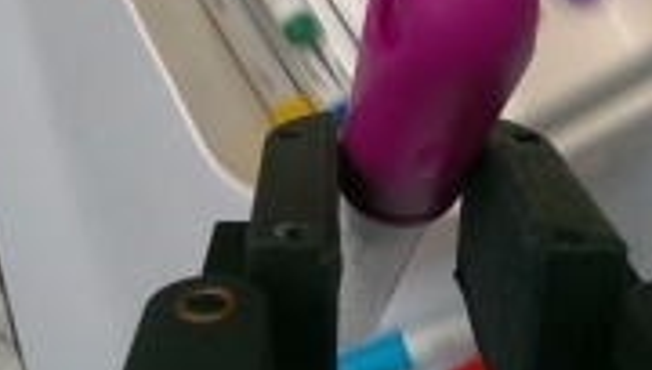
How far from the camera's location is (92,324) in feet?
1.156

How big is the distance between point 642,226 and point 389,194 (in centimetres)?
24.4

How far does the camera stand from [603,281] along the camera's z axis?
7.5 centimetres

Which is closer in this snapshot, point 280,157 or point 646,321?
point 646,321

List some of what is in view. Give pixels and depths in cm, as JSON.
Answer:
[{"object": "magenta-capped marker", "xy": [436, 70], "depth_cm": 7.8}, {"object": "blue marker", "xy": [389, 357], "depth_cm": 31.1}]

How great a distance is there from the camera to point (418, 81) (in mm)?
80

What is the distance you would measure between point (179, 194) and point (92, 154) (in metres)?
0.050

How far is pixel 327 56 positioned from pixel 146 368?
29.2 centimetres

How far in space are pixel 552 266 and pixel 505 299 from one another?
0.48 inches

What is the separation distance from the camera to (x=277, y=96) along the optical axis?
0.337 metres

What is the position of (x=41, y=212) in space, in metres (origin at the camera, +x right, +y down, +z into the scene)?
(-0.134, 0.012, 0.372)

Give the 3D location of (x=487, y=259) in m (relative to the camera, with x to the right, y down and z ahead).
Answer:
(0.019, 0.008, 0.093)

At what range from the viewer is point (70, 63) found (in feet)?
1.280

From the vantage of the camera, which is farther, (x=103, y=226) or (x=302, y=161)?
(x=103, y=226)

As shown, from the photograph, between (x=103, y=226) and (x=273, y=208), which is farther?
(x=103, y=226)

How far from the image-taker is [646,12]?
32.7 cm

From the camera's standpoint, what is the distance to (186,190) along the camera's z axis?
1.180ft

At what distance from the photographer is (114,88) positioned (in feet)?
1.253
